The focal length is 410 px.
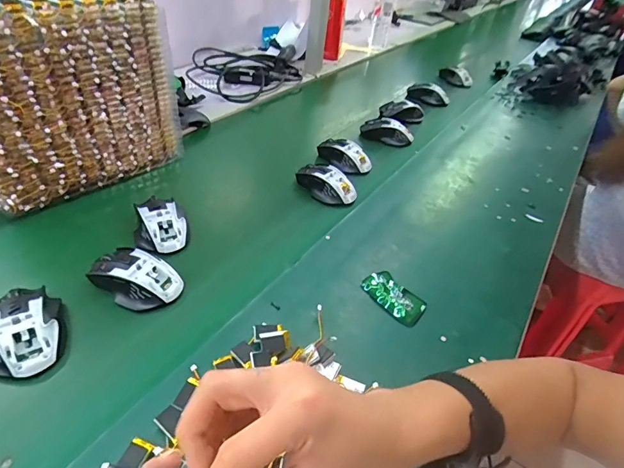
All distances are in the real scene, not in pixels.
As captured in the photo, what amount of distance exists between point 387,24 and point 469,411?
158.9 centimetres

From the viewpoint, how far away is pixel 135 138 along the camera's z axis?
0.689 metres

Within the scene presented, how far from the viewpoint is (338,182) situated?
712mm

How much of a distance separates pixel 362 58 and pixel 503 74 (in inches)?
20.36

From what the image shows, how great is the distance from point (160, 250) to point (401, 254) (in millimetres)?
347

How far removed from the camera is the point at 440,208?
28.54 inches

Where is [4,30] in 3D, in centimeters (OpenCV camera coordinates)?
(-36.6, -24.3, 48.8)

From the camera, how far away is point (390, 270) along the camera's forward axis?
583 millimetres

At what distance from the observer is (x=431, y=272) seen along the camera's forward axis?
0.583 meters

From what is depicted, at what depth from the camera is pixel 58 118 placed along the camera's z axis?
0.584 metres

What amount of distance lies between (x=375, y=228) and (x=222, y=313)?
0.274 metres

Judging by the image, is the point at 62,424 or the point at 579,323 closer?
the point at 62,424

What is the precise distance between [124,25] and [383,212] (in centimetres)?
47.6

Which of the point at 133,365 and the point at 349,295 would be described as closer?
the point at 133,365

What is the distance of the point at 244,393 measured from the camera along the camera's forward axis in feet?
0.728

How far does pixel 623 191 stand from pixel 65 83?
1096 millimetres

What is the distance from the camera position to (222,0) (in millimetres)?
1265

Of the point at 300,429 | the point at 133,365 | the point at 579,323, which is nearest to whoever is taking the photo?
the point at 300,429

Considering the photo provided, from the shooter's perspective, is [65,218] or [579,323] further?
[579,323]

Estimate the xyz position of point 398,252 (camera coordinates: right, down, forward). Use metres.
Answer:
(0.130, 0.027, 0.613)

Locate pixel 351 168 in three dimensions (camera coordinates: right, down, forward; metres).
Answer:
(0.076, -0.128, 0.798)

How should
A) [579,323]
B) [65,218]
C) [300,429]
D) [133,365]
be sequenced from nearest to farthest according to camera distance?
[300,429] → [133,365] → [65,218] → [579,323]

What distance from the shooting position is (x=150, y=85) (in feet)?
2.195
